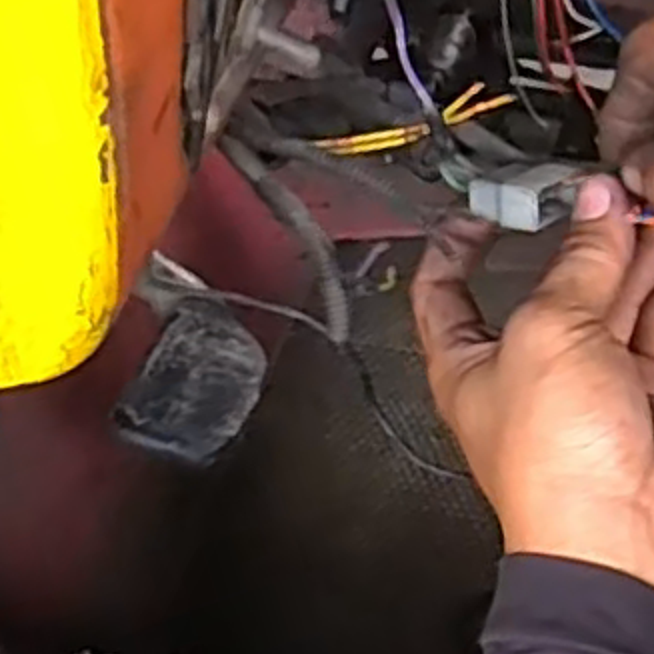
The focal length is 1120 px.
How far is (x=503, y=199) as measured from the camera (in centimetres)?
38.0

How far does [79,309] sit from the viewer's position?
270 millimetres

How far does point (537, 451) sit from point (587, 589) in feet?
0.140

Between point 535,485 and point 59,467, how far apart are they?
0.462 metres

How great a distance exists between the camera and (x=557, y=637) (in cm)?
29.8

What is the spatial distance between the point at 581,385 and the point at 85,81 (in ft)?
0.551

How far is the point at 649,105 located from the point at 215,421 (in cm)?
29.2

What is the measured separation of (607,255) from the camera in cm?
35.5

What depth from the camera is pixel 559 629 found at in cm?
29.9

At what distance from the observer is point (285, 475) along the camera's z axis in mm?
771

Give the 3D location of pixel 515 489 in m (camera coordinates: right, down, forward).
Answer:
(0.056, 0.048, 0.324)

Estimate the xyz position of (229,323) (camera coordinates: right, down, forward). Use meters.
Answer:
(-0.051, -0.001, 0.597)

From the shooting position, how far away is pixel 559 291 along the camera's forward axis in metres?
0.347

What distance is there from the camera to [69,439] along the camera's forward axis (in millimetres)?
724

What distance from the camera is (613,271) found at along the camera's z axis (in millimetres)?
354

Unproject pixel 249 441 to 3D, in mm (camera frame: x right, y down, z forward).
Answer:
(-53, 80, 773)
